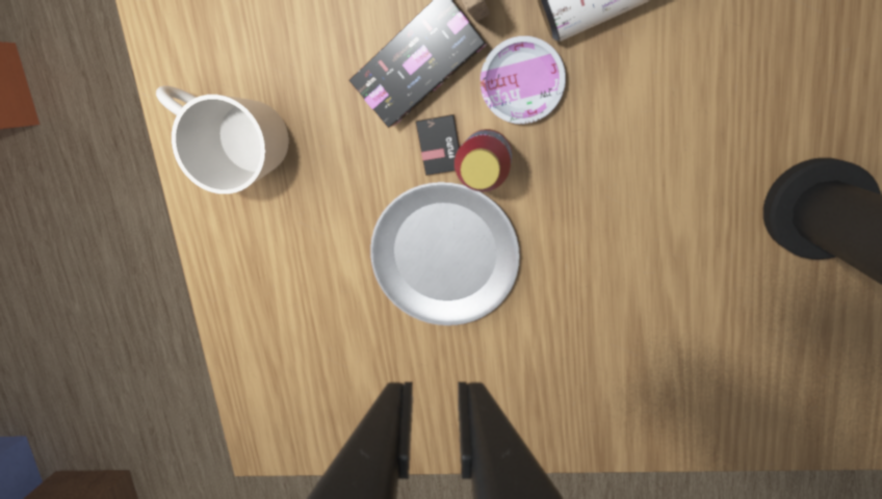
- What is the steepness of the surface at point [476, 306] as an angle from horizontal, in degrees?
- about 25 degrees
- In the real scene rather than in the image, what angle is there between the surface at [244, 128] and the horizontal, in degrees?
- about 0 degrees
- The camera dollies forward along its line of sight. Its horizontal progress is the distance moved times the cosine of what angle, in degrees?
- about 72 degrees
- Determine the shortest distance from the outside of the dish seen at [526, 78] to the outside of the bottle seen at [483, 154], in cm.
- about 1.3 centimetres
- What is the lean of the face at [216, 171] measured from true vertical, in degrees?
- about 6 degrees
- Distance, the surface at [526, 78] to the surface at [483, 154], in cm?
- about 11.5 centimetres
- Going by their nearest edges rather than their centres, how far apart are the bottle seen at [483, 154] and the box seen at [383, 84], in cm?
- about 5.3 centimetres
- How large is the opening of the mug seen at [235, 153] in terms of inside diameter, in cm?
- about 8.0 centimetres
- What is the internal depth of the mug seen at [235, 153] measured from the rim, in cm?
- about 6.8 centimetres
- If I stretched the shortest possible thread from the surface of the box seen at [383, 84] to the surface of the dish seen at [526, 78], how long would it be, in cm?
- about 0.9 centimetres
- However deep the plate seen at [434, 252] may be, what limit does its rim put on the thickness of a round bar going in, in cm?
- about 14.4 centimetres
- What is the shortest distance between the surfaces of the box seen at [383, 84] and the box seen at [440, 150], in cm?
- about 1.0 centimetres
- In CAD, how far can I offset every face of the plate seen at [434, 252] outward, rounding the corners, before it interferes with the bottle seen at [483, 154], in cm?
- about 1.0 centimetres
